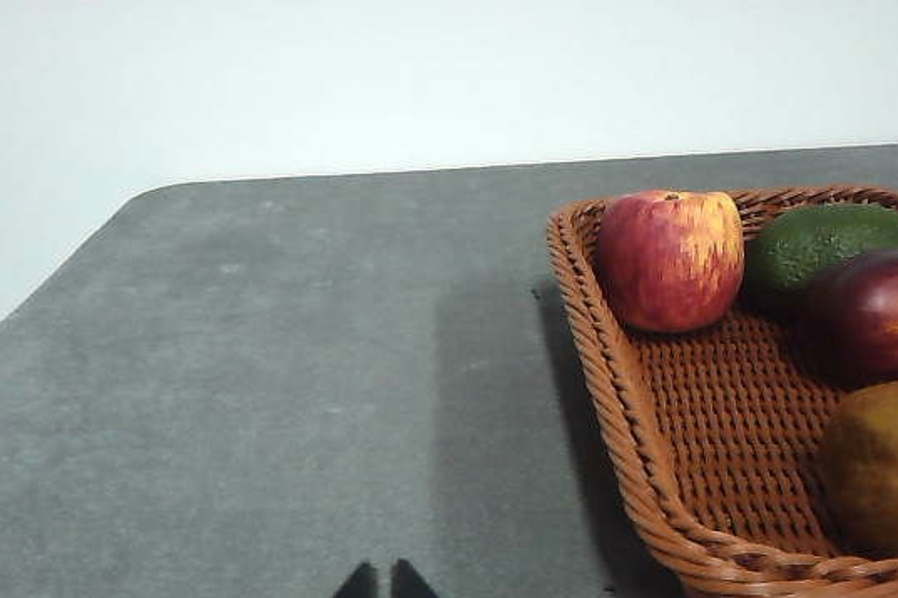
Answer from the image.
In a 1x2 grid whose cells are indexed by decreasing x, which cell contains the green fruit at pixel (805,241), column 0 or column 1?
column 0
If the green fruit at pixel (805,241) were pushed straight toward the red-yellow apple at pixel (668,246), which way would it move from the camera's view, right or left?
left
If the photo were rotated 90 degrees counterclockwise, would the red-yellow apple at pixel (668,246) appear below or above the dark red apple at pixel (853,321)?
below
